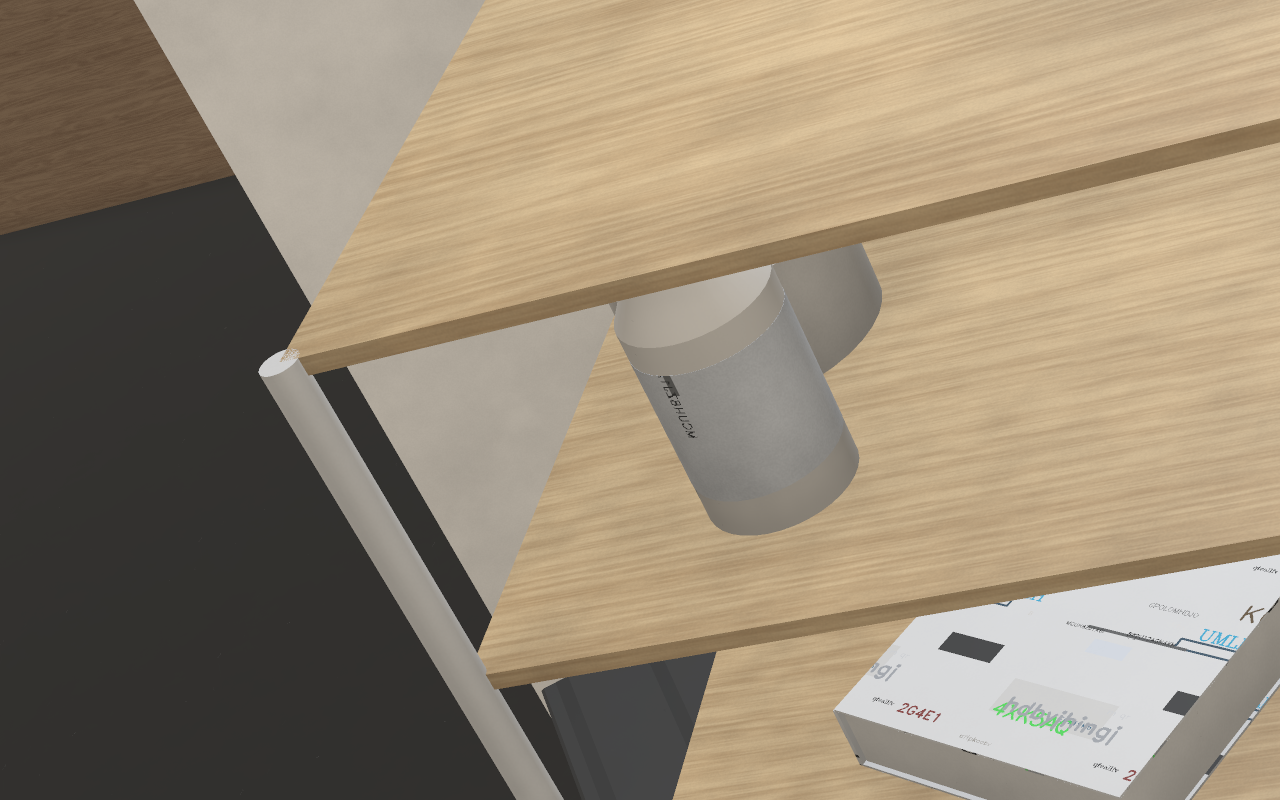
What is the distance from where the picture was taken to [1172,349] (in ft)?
2.681

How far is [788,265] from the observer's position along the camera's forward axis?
87.3 centimetres

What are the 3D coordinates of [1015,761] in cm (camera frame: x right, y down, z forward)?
(12.6, 12.2, 84.8)

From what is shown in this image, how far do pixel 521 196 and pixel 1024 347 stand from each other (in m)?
0.185

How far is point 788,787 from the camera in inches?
36.67

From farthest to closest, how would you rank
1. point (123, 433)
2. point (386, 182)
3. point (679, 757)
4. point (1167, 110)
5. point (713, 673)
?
1. point (123, 433)
2. point (679, 757)
3. point (713, 673)
4. point (386, 182)
5. point (1167, 110)

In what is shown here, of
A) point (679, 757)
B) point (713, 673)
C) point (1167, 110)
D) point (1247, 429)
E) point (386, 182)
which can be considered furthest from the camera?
point (679, 757)

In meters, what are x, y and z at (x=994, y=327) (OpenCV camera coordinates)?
(0.123, -0.025, 0.872)

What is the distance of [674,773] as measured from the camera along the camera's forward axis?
1195mm

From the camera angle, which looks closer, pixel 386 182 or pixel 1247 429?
pixel 1247 429

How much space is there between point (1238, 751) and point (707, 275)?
277 millimetres

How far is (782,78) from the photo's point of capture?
30.80 inches

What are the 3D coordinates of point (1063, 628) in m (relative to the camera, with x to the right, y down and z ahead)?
(0.150, 0.081, 0.894)

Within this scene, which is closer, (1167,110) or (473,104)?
(1167,110)

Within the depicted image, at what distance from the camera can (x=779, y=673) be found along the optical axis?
3.244 ft

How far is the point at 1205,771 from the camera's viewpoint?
0.847m

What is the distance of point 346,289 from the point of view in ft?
2.591

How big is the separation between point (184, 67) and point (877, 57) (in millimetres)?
514

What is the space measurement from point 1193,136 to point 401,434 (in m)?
0.706

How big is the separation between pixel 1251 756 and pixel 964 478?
0.473 ft

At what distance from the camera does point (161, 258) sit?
13.392 ft

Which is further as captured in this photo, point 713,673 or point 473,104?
point 713,673

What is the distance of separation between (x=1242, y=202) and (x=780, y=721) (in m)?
0.263
